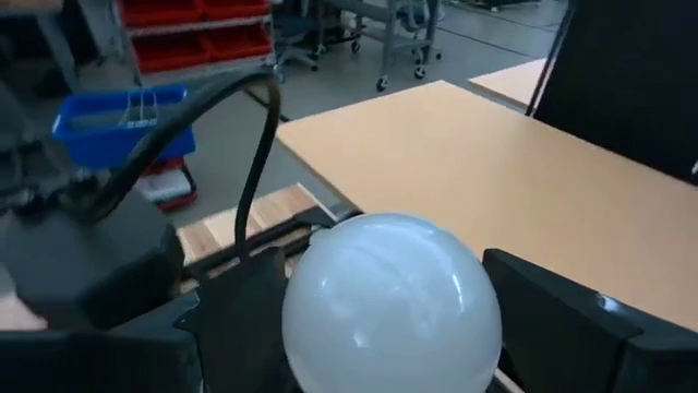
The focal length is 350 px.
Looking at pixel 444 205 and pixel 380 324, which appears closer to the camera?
pixel 380 324

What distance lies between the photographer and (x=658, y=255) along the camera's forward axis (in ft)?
2.082

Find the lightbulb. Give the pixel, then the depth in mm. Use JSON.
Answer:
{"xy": [389, 306], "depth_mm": 80}

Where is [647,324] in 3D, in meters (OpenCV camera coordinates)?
(0.051, 0.022, 0.060)

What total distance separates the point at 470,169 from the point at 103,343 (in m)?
0.849

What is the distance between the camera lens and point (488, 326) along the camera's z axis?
8.4 centimetres

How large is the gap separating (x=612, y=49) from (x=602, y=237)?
1.807ft

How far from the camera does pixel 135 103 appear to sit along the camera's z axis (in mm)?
1755

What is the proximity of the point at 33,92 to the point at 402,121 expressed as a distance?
2.661 m

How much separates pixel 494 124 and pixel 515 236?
0.446m

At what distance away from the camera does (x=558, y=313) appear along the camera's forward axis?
0.235 feet

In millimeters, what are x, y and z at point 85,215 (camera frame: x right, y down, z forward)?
(-117, 7, 154)

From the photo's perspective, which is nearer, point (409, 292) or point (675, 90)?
point (409, 292)

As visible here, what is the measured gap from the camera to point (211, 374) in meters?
0.062

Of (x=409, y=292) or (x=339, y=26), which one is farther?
(x=339, y=26)

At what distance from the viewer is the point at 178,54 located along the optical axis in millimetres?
2885

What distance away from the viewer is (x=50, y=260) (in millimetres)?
140

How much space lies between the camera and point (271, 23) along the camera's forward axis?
3.155 meters
